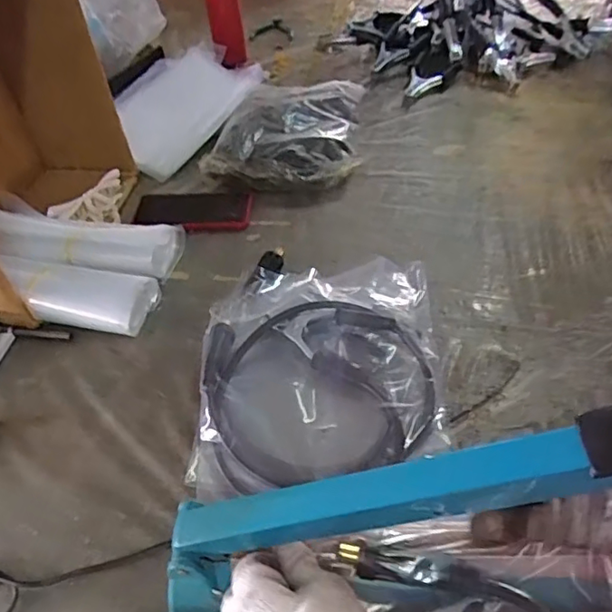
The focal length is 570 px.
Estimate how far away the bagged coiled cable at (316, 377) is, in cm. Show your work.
Edges: (199, 387), (441, 388)
Physical span ≈ 26.3 cm
Span in the image = √((441 - 199)² + (388 - 387)²) = 242 px
Distance = focal length × physical span / span in the image = 570 × 26.3 / 242 = 61.9 cm
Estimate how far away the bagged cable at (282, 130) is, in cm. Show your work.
Edges: (201, 162), (359, 162)
Physical span ≈ 25.2 cm
Span in the image = 359 - 201 = 158 px
Distance = focal length × physical span / span in the image = 570 × 25.2 / 158 = 90.9 cm
